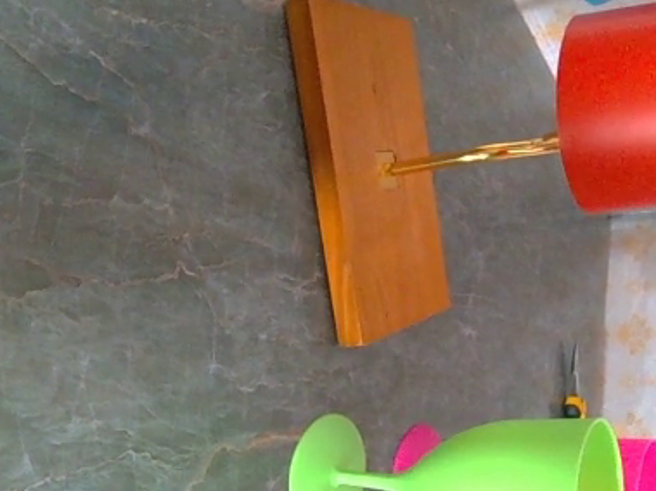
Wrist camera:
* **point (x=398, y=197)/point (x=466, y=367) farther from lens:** Point (x=466, y=367)
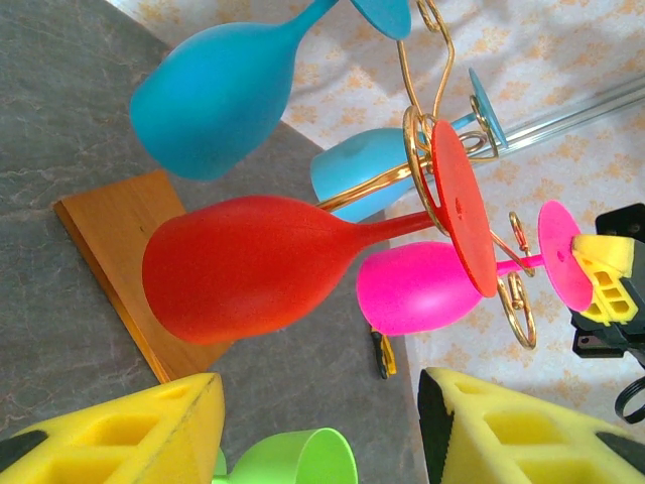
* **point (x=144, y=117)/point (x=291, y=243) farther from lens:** Point (x=144, y=117)
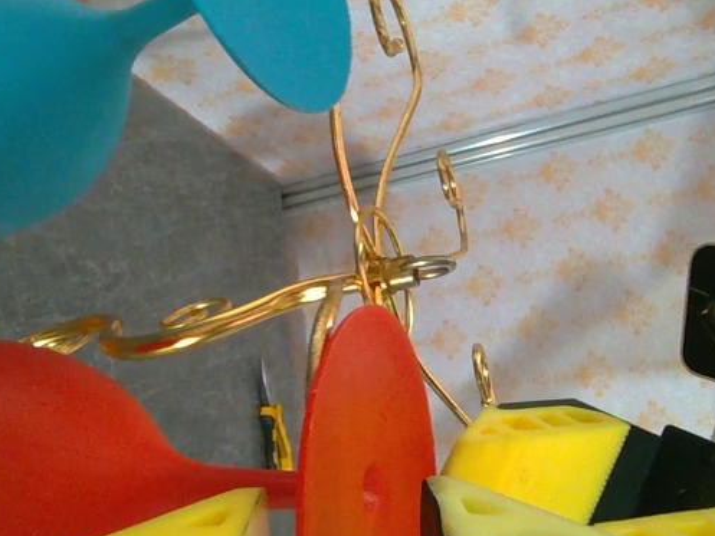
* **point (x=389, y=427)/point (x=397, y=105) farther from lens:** Point (x=397, y=105)
